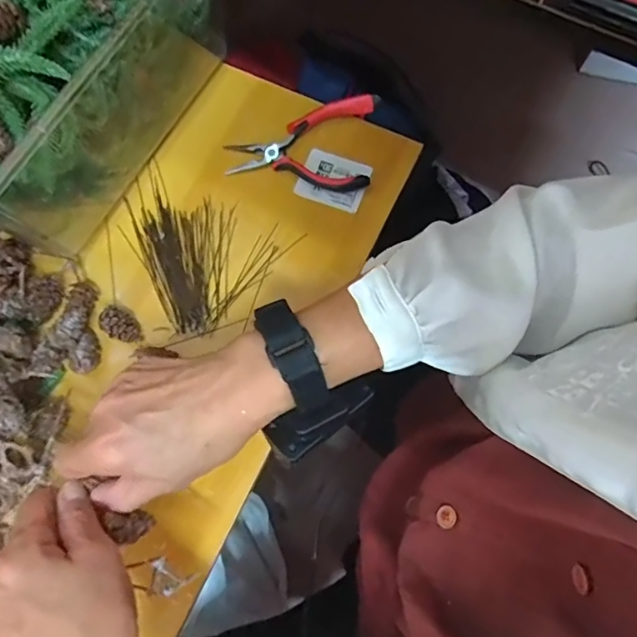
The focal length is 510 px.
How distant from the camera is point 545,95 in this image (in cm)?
103.6

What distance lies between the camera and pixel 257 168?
1.480ft

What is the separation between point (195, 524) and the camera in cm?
38.0

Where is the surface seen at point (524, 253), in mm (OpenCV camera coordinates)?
(111, -35, 275)

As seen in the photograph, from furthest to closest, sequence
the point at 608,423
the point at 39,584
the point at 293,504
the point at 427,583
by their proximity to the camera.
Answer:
the point at 293,504 > the point at 427,583 > the point at 39,584 > the point at 608,423

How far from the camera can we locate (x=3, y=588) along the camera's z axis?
254 millimetres

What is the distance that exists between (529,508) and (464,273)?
12.3 cm

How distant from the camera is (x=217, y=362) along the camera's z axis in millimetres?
289

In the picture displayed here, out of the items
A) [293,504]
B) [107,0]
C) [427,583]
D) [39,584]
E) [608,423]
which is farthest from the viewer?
[293,504]

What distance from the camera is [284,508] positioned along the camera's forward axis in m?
0.827

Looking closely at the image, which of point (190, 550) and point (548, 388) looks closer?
point (548, 388)

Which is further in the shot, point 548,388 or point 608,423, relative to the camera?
point 548,388

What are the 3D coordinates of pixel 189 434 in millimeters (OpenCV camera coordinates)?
(-70, 63, 277)

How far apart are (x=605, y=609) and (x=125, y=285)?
0.391 meters

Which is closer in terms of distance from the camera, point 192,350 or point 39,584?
point 39,584

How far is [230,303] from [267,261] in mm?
48

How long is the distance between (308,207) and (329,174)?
38 millimetres

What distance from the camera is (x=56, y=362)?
0.401m

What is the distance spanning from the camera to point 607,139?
106.0cm

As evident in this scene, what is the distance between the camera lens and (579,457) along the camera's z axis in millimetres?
229

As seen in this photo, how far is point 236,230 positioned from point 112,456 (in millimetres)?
226

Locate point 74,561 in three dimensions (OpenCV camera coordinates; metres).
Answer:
(-0.123, 0.122, 0.256)

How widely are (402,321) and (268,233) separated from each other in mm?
199
